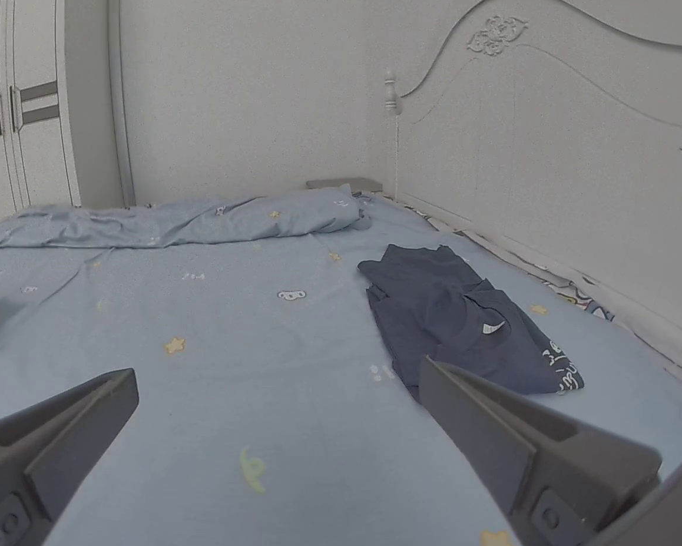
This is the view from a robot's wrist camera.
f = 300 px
(1) In this picture, how far from the camera is the surface at <215, 481> (centimetres)? Roughly is fine.
Solution: 24
(2) In this picture, how far from the camera is the surface at <377, 73> (centimetres)? Roughly is fine.
Solution: 145
(3) Is the surface at <261, 164> nearer to the camera than the surface at <400, 168>, or the other way round?
Solution: surface at <400, 168>
